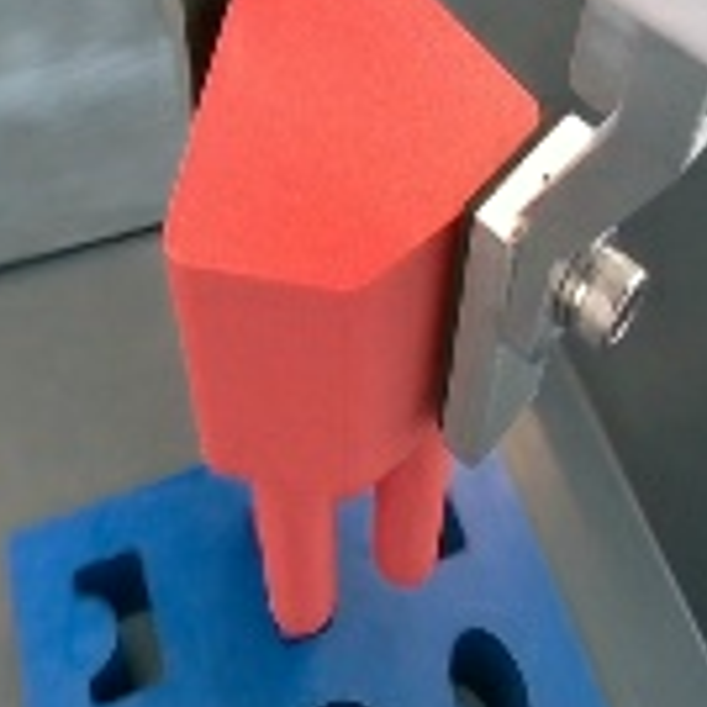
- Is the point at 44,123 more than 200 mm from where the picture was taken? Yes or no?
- yes
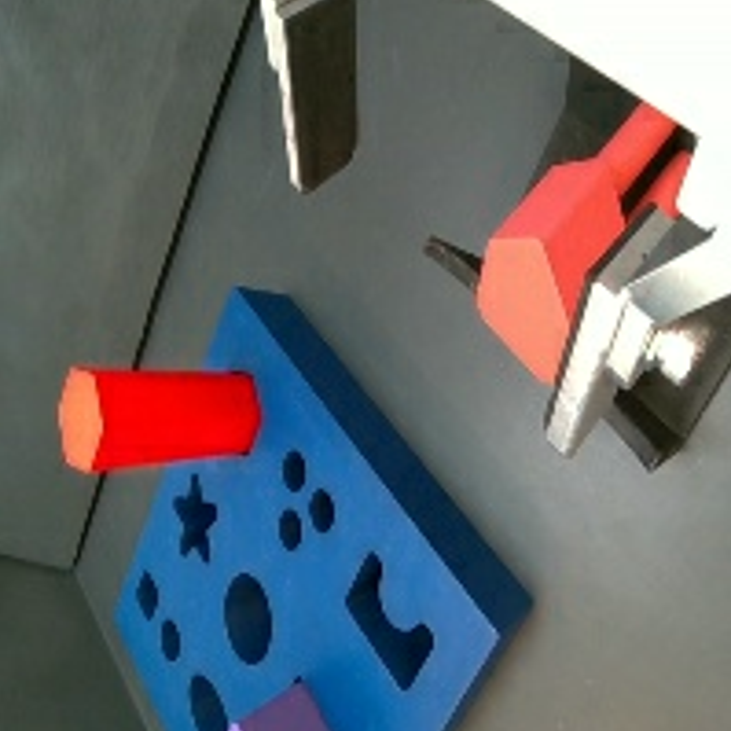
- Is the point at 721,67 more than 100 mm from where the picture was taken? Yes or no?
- no
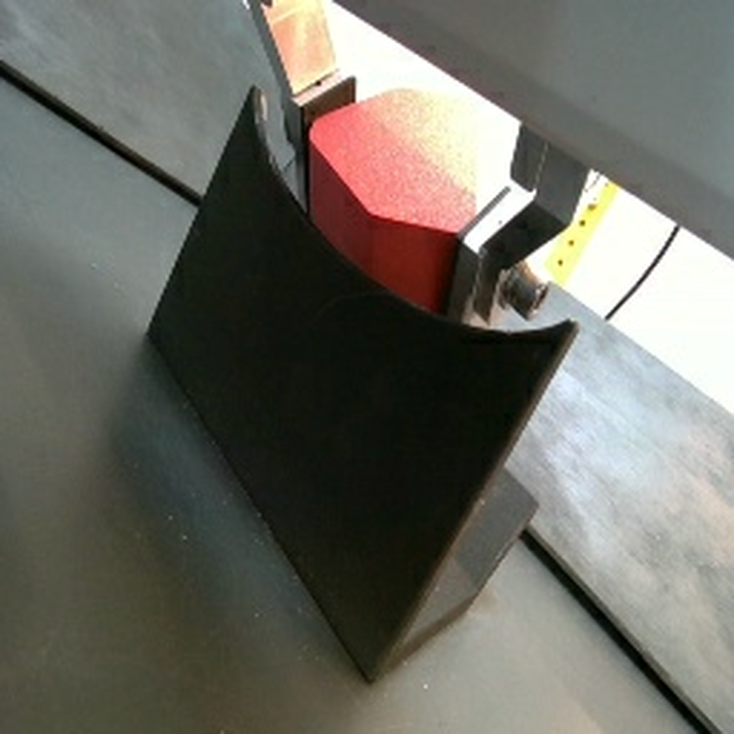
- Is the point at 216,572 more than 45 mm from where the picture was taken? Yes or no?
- yes
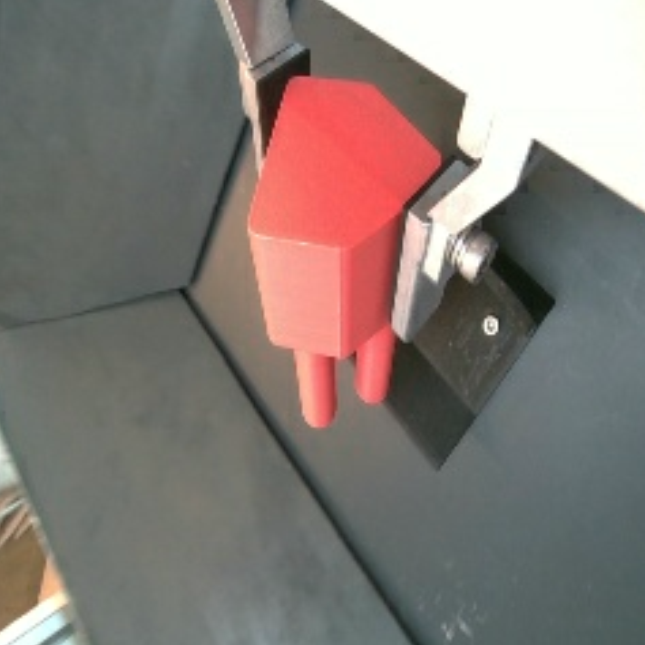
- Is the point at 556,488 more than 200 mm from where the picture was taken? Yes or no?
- yes
